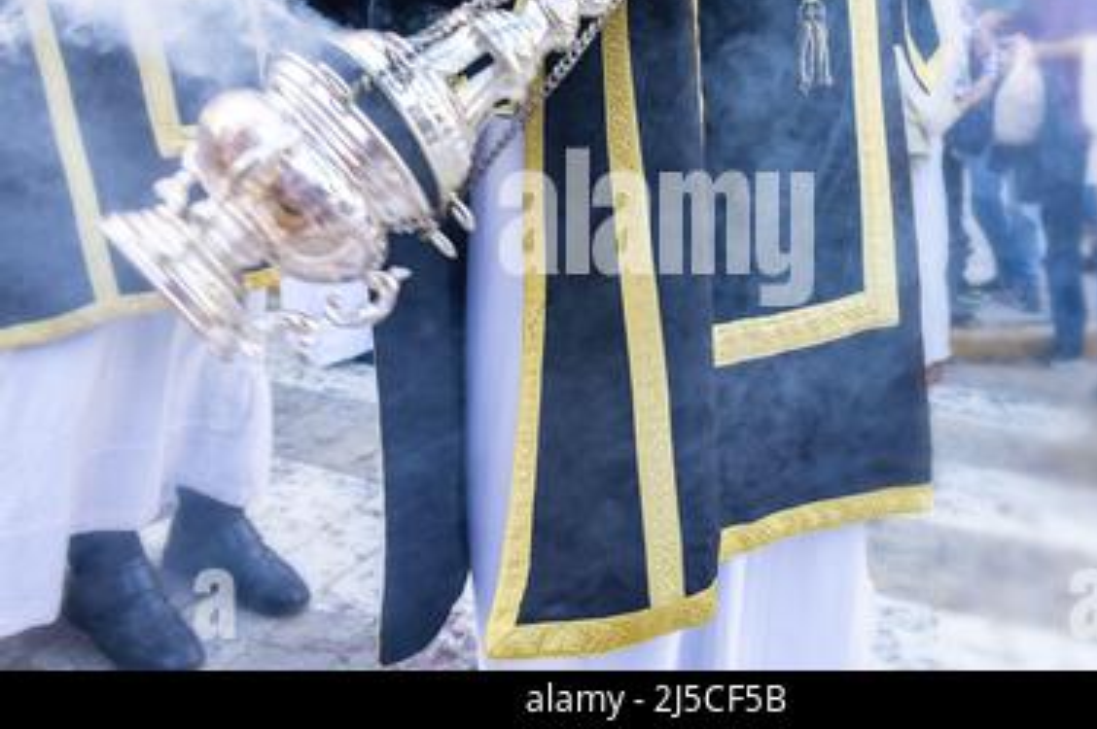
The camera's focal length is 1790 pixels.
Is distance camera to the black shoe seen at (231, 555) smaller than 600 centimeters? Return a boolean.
true
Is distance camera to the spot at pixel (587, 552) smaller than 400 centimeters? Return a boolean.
true
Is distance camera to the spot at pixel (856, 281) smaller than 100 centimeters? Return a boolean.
false
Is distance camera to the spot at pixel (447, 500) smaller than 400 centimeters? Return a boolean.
true
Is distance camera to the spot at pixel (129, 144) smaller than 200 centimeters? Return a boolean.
false
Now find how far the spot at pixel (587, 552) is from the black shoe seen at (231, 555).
69.0 centimeters
